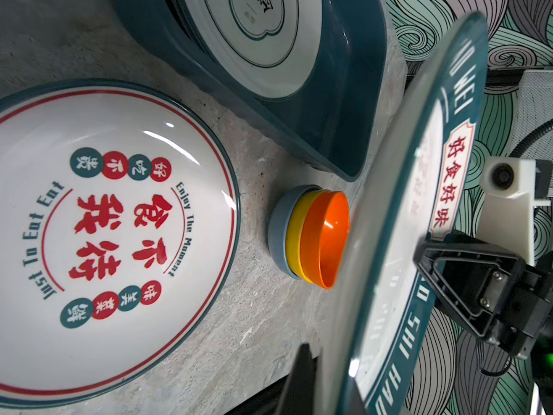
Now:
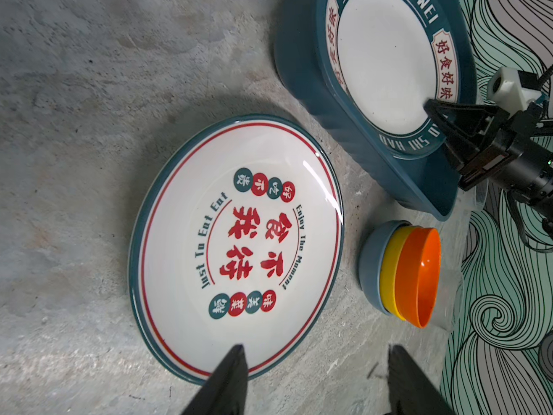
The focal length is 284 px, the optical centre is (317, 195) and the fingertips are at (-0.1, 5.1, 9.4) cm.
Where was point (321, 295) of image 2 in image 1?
[217, 277]
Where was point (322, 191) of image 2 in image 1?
[209, 167]
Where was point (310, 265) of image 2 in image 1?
[202, 247]
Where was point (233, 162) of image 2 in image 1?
[64, 142]
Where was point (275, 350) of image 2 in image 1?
[166, 340]
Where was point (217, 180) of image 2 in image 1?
[40, 167]
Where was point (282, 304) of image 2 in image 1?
[170, 293]
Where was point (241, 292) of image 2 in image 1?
[109, 290]
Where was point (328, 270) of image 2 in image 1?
[224, 252]
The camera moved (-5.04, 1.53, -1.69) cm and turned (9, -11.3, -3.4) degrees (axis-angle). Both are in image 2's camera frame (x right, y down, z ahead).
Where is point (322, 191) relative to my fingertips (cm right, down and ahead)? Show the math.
Same point in image 1: (209, 167)
Lens distortion: small
With the camera's turn undone = (209, 167) rotated by (-9, 11.3, 3.4) degrees = (270, 208)
Disparity in x = 270 - 322 = -52 px
Pixels from centre = 270 - 317 = -47 px
Depth = (focal length * move right - pixels from centre * move ahead) / disparity = (284 * (-5.04) - (-47) * (-1.69)) / (-52) = (-1431.36 - 79.43) / (-52) = -1510.79 / (-52) = 29.1 cm
Right of the camera = (x - centre x) * depth / focal length = (322 - 317) * 29.1 / 284 = 0.5 cm
Down from the camera = (y - centre y) * depth / focal length = (191 - 195) * 29.1 / 284 = -0.4 cm
Offset = (right, down, depth) - fingertips = (0.5, -0.4, 29.1) - (-0.1, 5.1, 9.4) = (0.6, -5.5, 19.7) cm
Would closing now pinch that exact spot? no
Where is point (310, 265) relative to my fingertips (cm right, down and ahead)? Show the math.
Same point in image 1: (202, 247)
Lens distortion: small
With the camera's turn undone = (202, 247) rotated by (-9, 11.3, 3.4) degrees = (256, 285)
Disparity in x = 256 - 310 = -54 px
Pixels from centre = 256 - 317 = -61 px
Depth = (focal length * move right - pixels from centre * move ahead) / disparity = (284 * (-5.04) - (-61) * (-1.69)) / (-54) = (-1431.36 - 103.09) / (-54) = -1534.45 / (-54) = 28.4 cm
Right of the camera: about -0.7 cm
Down from the camera: about 6.5 cm
Offset = (right, down, depth) - fingertips = (-0.7, 6.5, 28.4) - (-0.1, 5.1, 9.4) = (-0.6, 1.4, 19.0) cm
Would closing now pinch that exact spot? no
